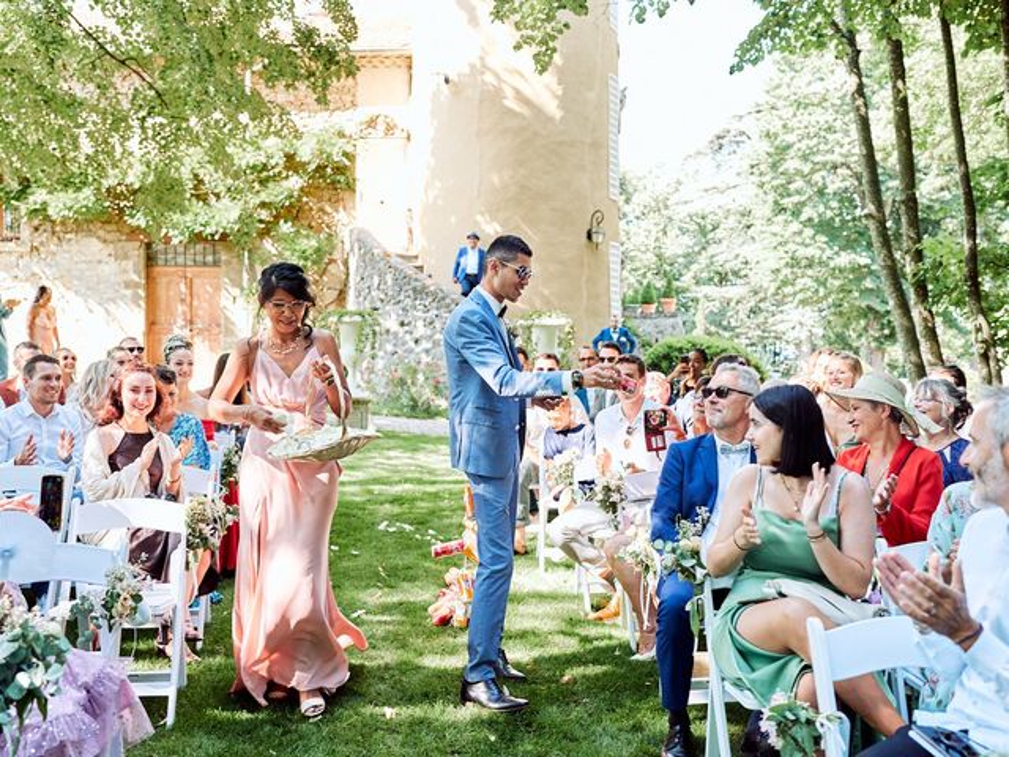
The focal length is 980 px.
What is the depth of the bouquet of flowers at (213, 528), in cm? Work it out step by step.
Edges: (210, 496), (210, 554)
Physical size ≈ 31.5 cm
Apparent size = 554 − 496 = 58 px
Distance from the camera = focal length × physical size ÷ apparent size = 980 × 31.5 ÷ 58 = 532.2 cm
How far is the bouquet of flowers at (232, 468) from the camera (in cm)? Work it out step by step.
Edges: (232, 445), (227, 487)
Physical size ≈ 31.4 cm
Apparent size = √((232 − 227)² + (487 − 445)²) = 42 px
Distance from the camera = focal length × physical size ÷ apparent size = 980 × 31.4 ÷ 42 = 732.7 cm
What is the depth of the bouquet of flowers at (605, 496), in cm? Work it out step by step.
Edges: (612, 476), (612, 518)
Physical size ≈ 26.2 cm
Apparent size = 518 − 476 = 42 px
Distance from the camera = focal length × physical size ÷ apparent size = 980 × 26.2 ÷ 42 = 611.3 cm
